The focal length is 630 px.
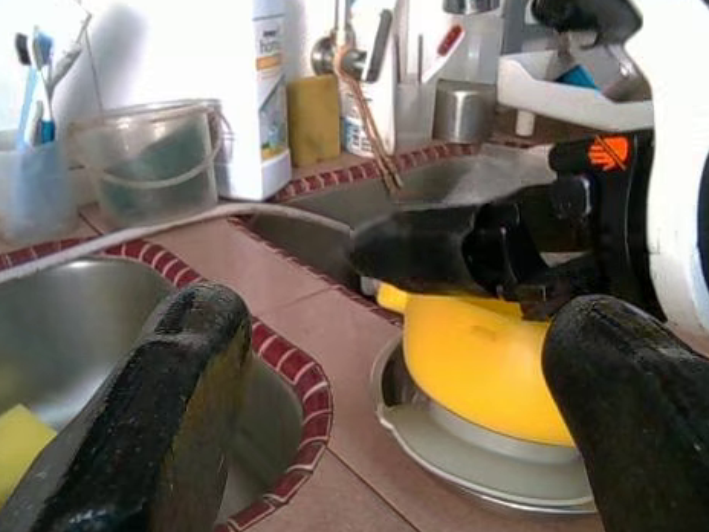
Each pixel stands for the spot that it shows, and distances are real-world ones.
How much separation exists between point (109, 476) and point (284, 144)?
569mm

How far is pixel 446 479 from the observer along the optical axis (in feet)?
0.771

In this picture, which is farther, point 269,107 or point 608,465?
point 269,107

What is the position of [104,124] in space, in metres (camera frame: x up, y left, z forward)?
(0.109, 0.192, 0.471)

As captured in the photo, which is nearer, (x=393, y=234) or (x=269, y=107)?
(x=393, y=234)

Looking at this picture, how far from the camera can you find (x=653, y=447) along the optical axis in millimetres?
70

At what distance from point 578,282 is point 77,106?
507 mm

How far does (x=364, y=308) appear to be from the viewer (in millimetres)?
413

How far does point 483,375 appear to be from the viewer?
0.230 metres

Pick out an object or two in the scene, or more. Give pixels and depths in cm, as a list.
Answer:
- plate (471,454): 23.7 cm
- yellow bowl (480,361): 23.0 cm

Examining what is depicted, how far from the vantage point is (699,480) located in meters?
0.062

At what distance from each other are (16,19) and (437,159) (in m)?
0.465

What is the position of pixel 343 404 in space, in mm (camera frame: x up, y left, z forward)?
(-73, 6, 320)

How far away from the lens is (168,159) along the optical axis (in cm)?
49.5

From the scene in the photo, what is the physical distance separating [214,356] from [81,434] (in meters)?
0.021

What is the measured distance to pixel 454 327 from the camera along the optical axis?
23.8cm

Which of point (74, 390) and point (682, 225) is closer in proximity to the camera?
point (682, 225)

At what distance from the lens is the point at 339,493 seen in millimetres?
269
